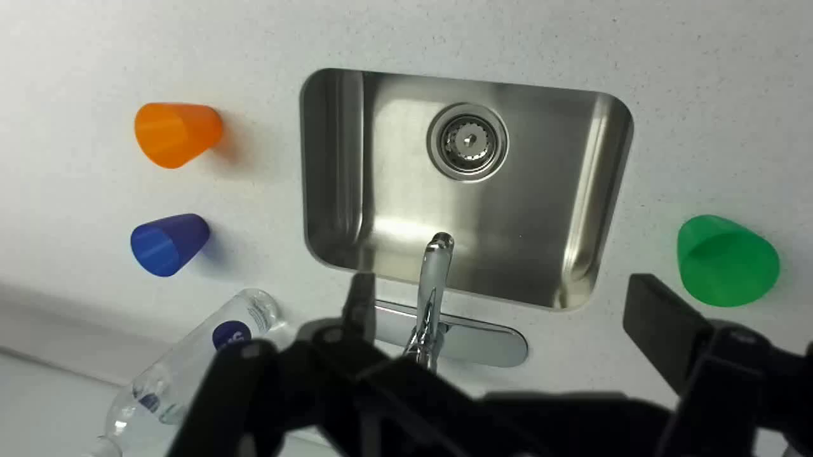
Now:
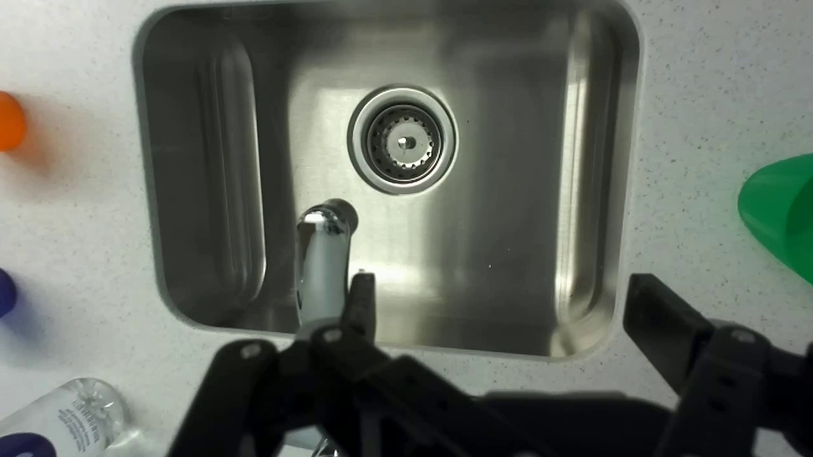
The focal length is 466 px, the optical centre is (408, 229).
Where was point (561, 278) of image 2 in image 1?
[570, 250]
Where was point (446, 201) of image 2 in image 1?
[493, 189]
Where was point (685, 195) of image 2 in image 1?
[646, 226]
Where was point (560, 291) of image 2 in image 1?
[567, 258]
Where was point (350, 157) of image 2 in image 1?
[427, 150]
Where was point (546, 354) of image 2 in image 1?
[550, 305]
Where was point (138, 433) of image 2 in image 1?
[285, 324]
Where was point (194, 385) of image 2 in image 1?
[323, 300]
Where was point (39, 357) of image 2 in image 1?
[221, 272]
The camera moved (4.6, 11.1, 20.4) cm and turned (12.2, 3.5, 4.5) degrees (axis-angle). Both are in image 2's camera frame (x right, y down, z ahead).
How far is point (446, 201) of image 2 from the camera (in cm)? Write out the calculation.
Same point in image 1: (493, 189)
Lens distortion: small
With the camera's turn undone = (493, 189) rotated by (-12.2, -3.5, -4.5) degrees = (465, 283)
Shift in y = 283 - 201 = 82 px
Pixels from centre = 283 - 229 = 54 px
Depth = (focal length * move down - pixels from centre * move ahead) / shift = (466 * 11.1 - 54 * 20.4) / 82 = (5172.6 - 1101.6) / 82 = 4071 / 82 = 49.6 cm
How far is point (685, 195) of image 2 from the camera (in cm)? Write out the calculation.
Same point in image 1: (646, 226)
Lens distortion: small
With the camera's turn undone = (646, 226) rotated by (-12.2, -3.5, -4.5) degrees = (618, 308)
Shift in y = 308 - 195 = 113 px
Pixels from centre = 308 - 229 = 79 px
Depth = (focal length * move down - pixels from centre * move ahead) / shift = (466 * 11.1 - 79 * 20.4) / 113 = (5172.6 - 1611.6) / 113 = 3561 / 113 = 31.5 cm
